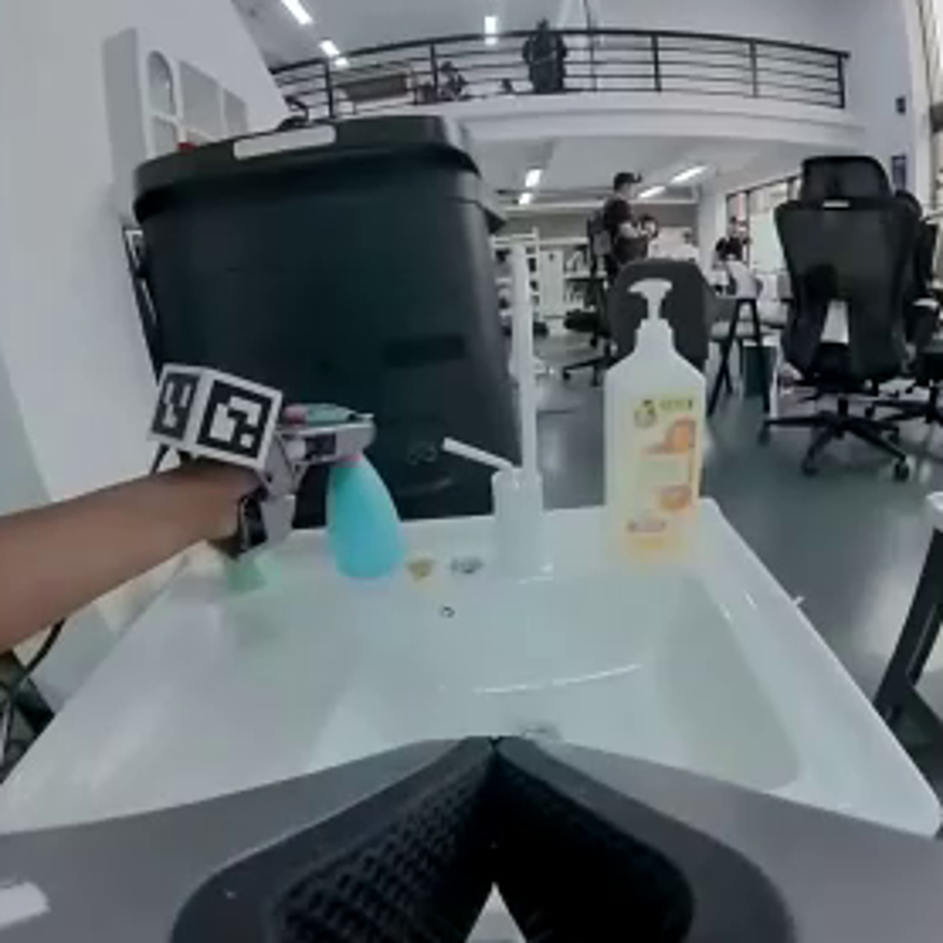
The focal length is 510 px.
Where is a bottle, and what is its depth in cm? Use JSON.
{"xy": [652, 391], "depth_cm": 49.7}
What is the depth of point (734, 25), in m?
4.814
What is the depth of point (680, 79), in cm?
517.4
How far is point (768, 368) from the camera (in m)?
2.722
